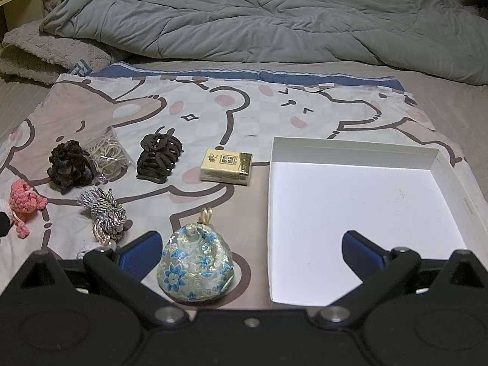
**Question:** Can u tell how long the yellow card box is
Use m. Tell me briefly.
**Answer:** I'd put the yellow card box at 0.076m.

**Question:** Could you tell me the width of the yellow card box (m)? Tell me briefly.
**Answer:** It's about 0.053m across.

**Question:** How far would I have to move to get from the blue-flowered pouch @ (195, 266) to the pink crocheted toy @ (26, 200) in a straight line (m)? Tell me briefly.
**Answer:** Approximately 0.294m.

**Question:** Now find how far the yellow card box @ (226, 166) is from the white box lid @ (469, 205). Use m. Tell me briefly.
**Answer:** 0.392m or so.

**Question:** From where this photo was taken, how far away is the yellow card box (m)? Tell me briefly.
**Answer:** 0.426m from the camera.

